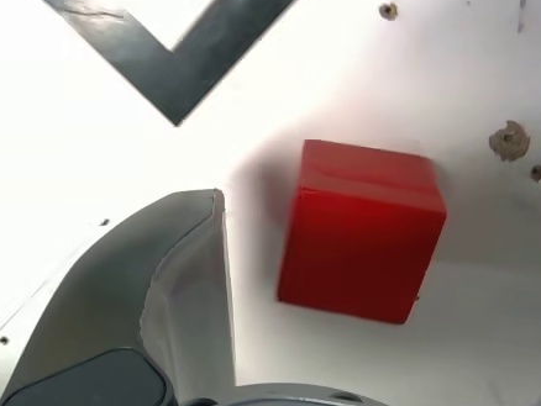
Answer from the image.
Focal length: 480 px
Q: Next: the red cube seen at (363, 233) or the point at (251, 190), which is closer to the camera?
A: The red cube seen at (363, 233).
Q: Can you tell how far the point at (253, 317) is from the camera, in centimetres?
A: ~20.3 centimetres.
Q: Tell me the distance from the viewpoint to the point at (88, 368). Give it in centimetres.
A: ~6.8 centimetres.
